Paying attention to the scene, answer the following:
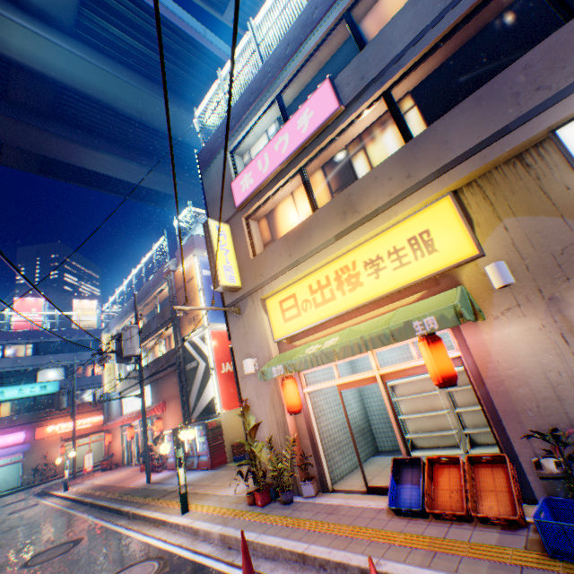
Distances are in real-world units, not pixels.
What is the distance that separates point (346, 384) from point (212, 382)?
9.79m

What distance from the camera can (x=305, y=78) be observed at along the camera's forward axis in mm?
9023

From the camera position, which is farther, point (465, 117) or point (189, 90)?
point (189, 90)

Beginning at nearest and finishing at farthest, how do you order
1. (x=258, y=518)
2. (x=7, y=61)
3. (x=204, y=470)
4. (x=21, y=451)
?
(x=258, y=518)
(x=204, y=470)
(x=7, y=61)
(x=21, y=451)

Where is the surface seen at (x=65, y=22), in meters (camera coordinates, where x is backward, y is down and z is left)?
(-16.98, -15.63, 13.08)

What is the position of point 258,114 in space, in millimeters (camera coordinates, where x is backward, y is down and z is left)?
(-9781, -5884, 963)

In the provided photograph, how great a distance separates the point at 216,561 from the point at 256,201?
9.08m

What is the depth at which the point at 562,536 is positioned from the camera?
10.9ft

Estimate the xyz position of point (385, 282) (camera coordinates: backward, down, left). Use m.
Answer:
(-6.32, -0.11, -2.16)

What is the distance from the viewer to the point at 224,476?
11297 mm

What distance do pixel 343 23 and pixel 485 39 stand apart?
3.91 m

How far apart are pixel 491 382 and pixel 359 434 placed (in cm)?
520

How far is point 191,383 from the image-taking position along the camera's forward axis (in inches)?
640

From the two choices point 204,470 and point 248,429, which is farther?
point 204,470

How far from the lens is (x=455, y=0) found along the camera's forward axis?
18.5ft

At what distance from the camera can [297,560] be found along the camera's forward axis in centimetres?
492

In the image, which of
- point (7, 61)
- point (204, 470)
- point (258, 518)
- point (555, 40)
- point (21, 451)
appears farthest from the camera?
point (21, 451)

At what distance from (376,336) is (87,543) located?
10537mm

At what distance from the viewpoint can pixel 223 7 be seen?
1753 centimetres

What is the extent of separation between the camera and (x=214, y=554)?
593cm

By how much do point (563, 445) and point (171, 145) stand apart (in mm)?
6481

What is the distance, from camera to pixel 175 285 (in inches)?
749

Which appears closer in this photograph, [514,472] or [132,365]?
[514,472]
